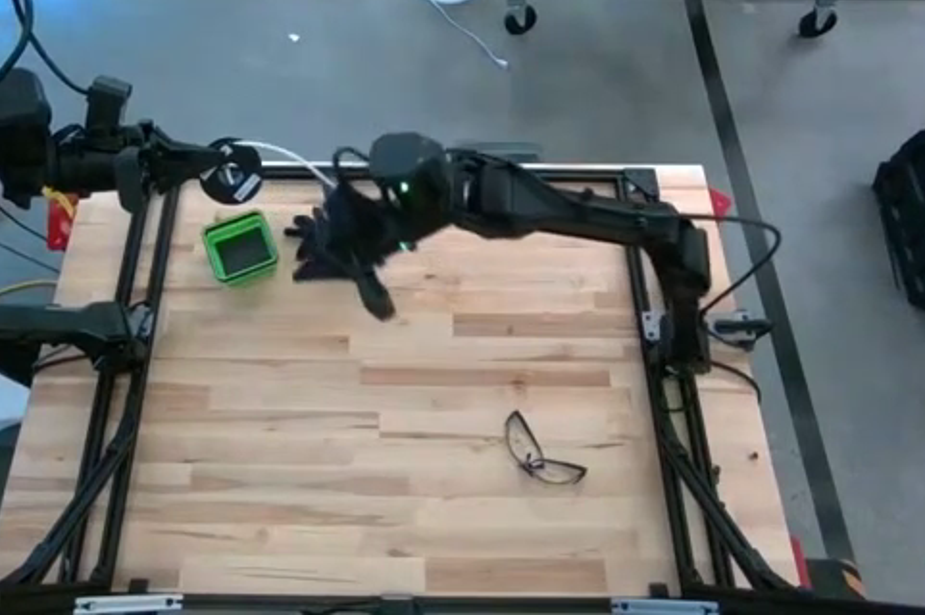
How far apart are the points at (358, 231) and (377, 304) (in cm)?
8.0
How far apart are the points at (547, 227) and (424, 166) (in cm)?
16.3
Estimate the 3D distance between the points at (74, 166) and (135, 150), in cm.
9.2
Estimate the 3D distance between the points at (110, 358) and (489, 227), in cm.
63.2
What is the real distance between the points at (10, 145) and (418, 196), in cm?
37.5
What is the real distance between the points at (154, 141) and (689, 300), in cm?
65.8
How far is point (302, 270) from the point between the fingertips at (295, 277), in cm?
1.6
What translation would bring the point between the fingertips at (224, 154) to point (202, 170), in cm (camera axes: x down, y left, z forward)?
1.8, 1.9, -1.1
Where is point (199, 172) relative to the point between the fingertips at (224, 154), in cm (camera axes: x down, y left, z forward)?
2.0, 2.3, -1.2
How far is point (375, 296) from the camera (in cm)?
64.3
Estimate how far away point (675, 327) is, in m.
0.862
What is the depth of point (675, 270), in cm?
67.7
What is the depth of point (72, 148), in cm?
58.5
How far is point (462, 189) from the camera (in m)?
0.633
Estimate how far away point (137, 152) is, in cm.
54.0
